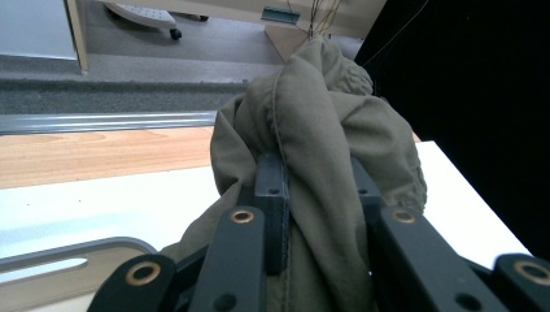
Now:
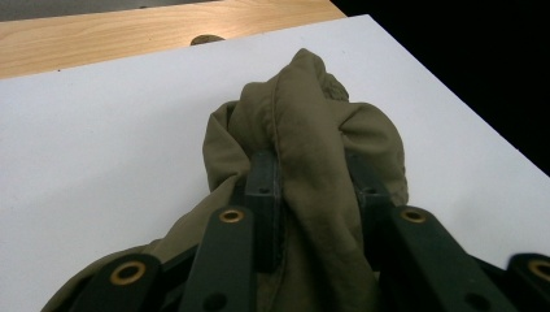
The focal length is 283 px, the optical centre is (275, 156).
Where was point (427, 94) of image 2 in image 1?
[468, 200]
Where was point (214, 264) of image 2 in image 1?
on the gripper
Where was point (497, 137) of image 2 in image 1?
[513, 237]
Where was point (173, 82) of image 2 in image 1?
hidden
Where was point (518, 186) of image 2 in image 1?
hidden
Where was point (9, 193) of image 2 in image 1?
hidden
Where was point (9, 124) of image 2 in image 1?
hidden
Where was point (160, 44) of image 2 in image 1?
hidden
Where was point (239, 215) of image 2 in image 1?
on the gripper
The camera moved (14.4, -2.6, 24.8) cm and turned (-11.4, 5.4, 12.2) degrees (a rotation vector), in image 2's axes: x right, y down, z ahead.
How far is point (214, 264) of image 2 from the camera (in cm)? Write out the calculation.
Match in image 1: it moves with the camera, so can't triangulate
Estimated depth ≈ 5.6 cm
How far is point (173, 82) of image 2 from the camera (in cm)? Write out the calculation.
Match in image 1: hidden, so can't triangulate
Estimated depth ≈ 24.5 cm
